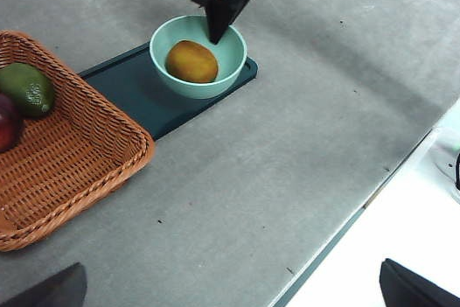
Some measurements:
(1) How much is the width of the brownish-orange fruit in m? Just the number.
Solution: 0.073
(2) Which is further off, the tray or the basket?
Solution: tray
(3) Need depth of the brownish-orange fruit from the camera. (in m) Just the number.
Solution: 0.548
